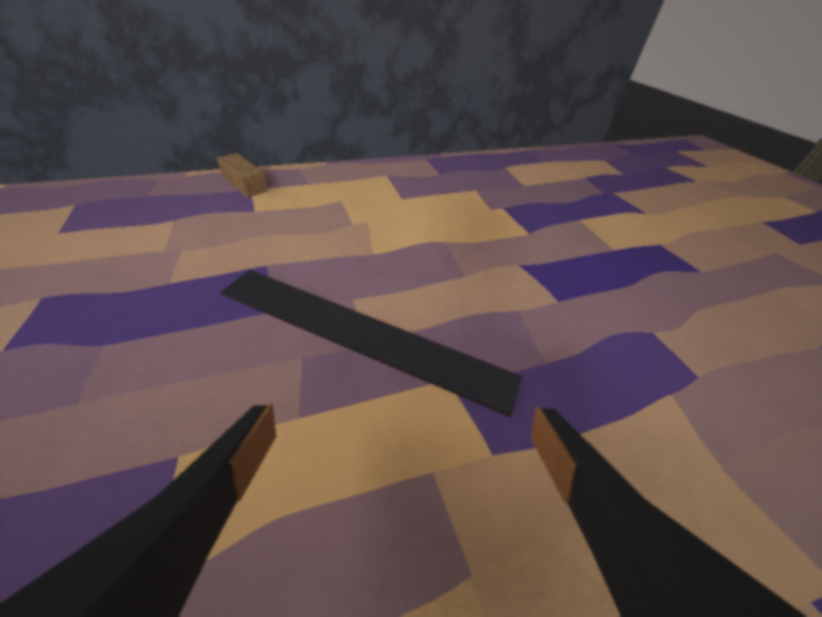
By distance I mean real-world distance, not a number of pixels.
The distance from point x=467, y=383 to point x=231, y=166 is 336 mm.
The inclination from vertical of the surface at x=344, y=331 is 90°.
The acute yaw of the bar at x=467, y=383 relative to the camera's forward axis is 69°.
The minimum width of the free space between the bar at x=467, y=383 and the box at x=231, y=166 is 128 mm.
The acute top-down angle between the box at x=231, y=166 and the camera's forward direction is 47°.
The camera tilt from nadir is 45°.
